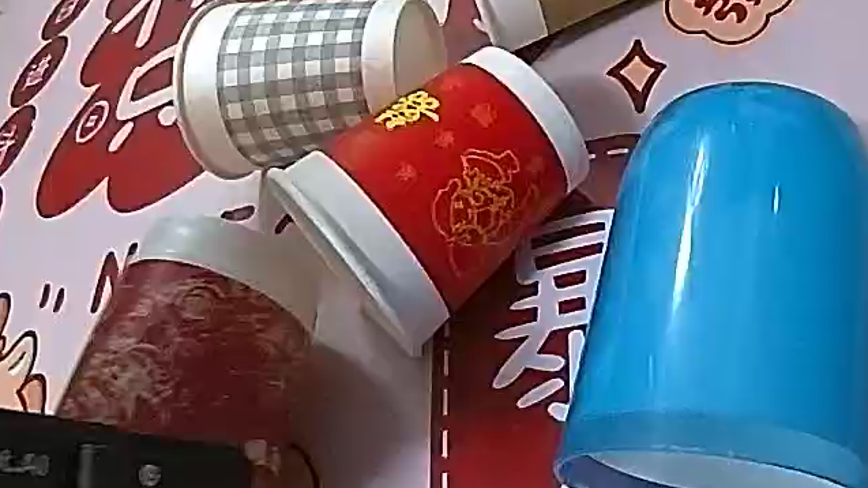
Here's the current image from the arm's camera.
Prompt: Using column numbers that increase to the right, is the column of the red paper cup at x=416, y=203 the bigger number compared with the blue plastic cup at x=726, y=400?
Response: no

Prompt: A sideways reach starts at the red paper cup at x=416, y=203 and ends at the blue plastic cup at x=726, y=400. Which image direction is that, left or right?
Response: right

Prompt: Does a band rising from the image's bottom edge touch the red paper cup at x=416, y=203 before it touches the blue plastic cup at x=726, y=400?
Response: no

